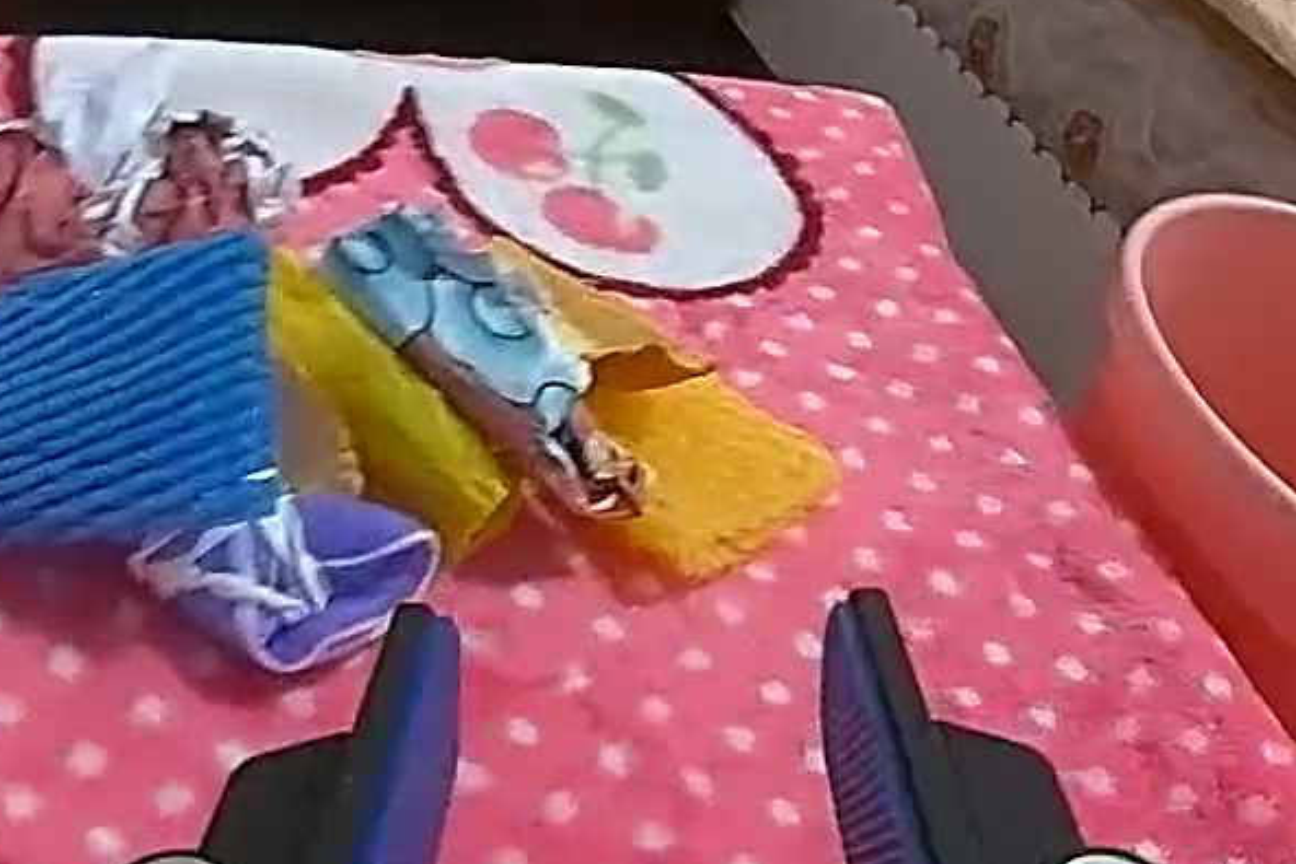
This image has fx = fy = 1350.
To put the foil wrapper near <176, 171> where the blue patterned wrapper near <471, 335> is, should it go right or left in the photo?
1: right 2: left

1

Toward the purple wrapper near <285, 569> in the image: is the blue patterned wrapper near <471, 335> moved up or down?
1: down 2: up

1

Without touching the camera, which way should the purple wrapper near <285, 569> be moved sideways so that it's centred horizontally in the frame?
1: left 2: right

2

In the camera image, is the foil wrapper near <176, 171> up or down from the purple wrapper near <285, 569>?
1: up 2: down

1

